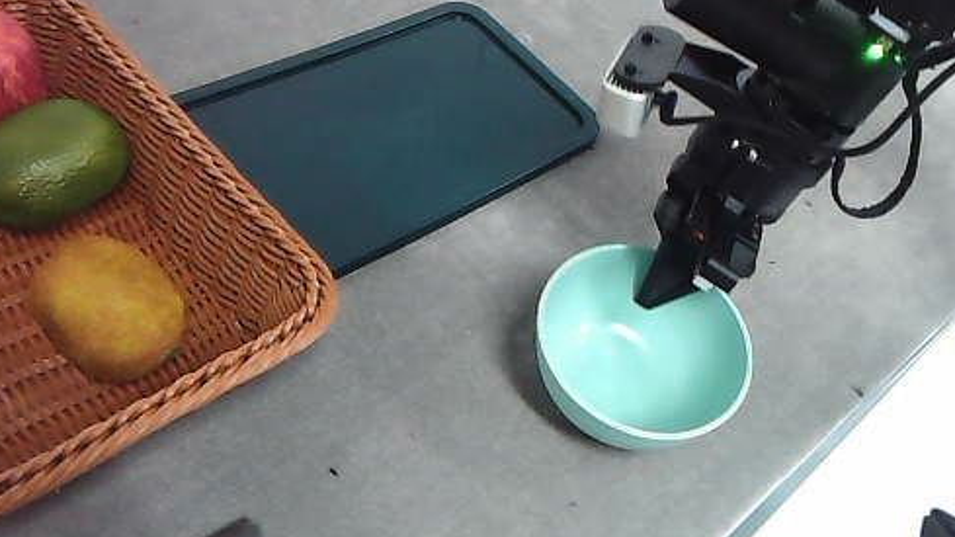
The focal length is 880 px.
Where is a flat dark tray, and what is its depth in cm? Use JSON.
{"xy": [387, 129], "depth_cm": 58.2}
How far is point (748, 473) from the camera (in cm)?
50.3
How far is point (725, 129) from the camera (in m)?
0.443
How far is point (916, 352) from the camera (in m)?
0.593
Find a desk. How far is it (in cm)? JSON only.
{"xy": [407, 481], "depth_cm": 44.8}
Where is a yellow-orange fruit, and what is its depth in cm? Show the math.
Position in the image: (110, 305)
Edges: (53, 250), (165, 362)
Size in pixels = sqrt((165 - 53)**2 + (362 - 250)**2) = 158 px
True size ~ 6.9 cm
Distance from the camera = focal length * true size / size in pixels = 880 * 6.9 / 158 = 38.4 cm
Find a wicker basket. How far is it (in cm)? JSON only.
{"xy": [231, 247], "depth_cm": 45.3}
